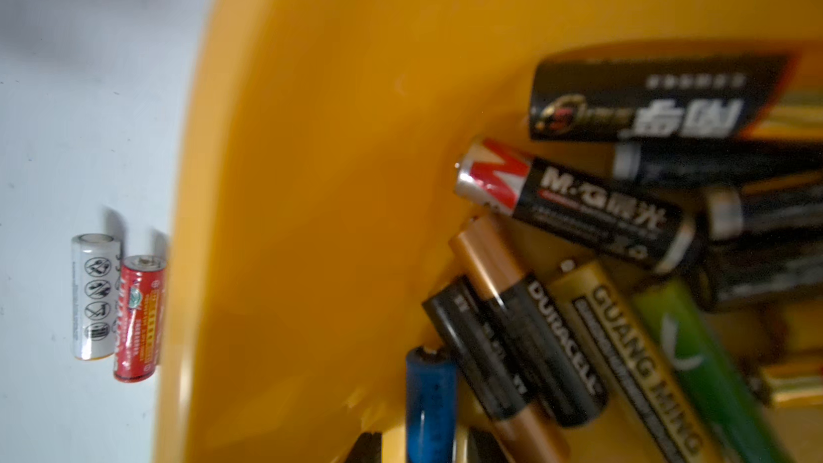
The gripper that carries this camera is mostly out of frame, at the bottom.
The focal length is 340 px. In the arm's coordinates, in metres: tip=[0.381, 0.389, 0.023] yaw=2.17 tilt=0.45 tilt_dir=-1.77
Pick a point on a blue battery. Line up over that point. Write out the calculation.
Blue battery: pixel (428, 459)
Spot straight below the gripper: (421, 450)
Gap right in the picture ≈ 0.004 m
Gap up in the picture ≈ 0.002 m
Picture right, in the arm's axes = (cos(yaw), sin(yaw)) = (cos(2.17), sin(2.17)) = (-0.564, 0.826)
Picture up, in the arm's axes = (-sin(yaw), cos(yaw)) = (-0.826, -0.564)
Move = gap right · picture right + gap up · picture up = 0.004 · (-0.564, 0.826) + 0.002 · (-0.826, -0.564) = (-0.004, 0.002) m
Goal = tip + move = (0.381, 0.389) + (-0.004, 0.002) = (0.377, 0.391) m
Distance to move = √((-0.004)² + 0.002²) = 0.004 m
Lined up already (within 0.02 m)? 0.004 < 0.02, so yes
